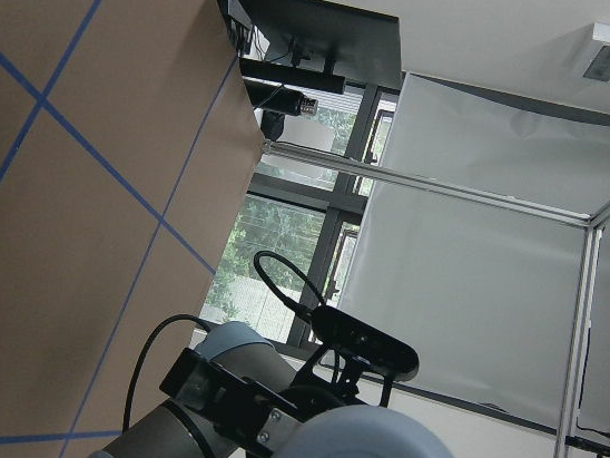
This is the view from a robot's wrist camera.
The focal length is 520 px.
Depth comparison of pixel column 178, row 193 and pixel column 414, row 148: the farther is pixel column 414, row 148.
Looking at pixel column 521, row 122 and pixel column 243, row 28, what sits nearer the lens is pixel column 243, row 28.
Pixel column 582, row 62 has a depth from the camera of 2.4m.
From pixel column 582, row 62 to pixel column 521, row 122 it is 0.5m.
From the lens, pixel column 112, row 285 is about 0.9m away.
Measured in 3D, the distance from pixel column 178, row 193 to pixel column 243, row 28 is 0.5m.
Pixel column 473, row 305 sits 2.6m from the camera.
